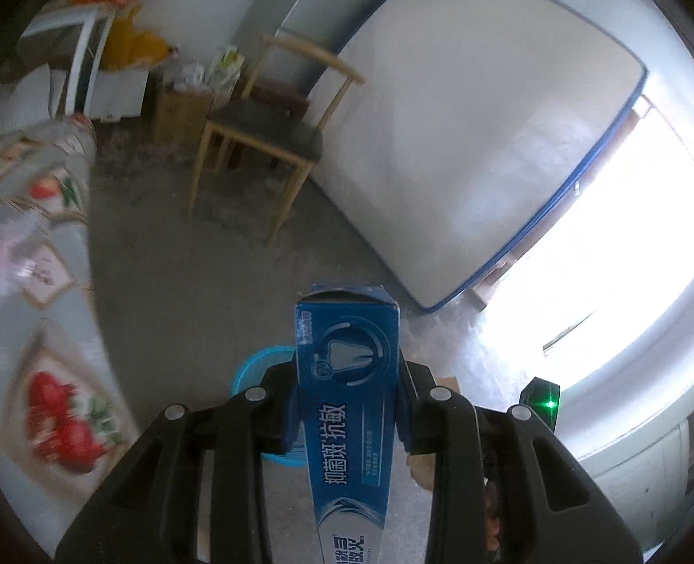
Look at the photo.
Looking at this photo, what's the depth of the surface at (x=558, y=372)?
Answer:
1.67m
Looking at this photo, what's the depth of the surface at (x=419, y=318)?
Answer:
1.24m
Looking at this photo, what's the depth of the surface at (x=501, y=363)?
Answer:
1.40m
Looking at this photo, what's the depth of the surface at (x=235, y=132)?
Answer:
0.68m
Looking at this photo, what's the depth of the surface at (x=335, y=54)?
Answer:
1.26m
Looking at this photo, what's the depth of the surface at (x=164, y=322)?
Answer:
0.62m
